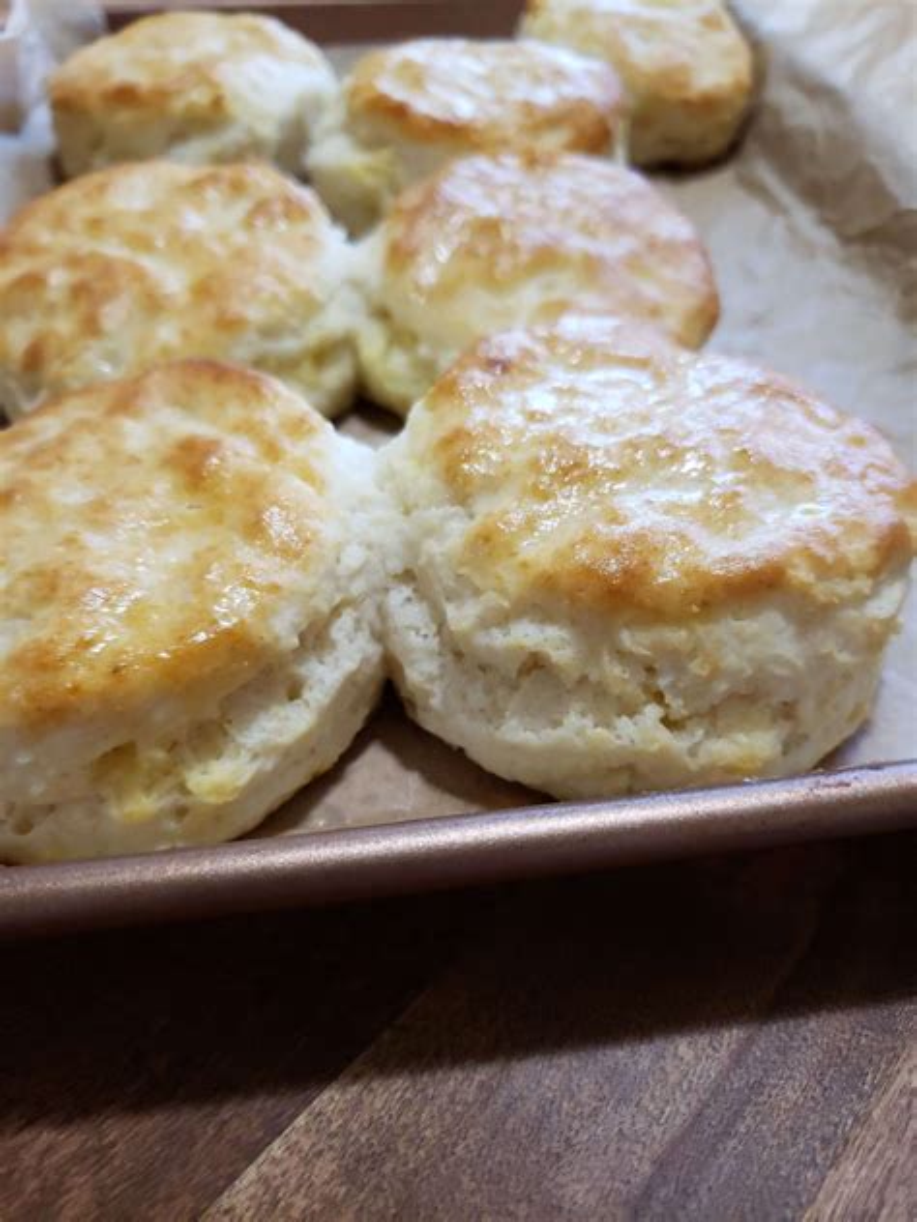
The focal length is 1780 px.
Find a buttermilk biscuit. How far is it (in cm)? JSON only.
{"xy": [521, 261], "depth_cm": 36.9}
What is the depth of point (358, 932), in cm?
29.5
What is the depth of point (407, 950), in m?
0.293
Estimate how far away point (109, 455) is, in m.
0.321
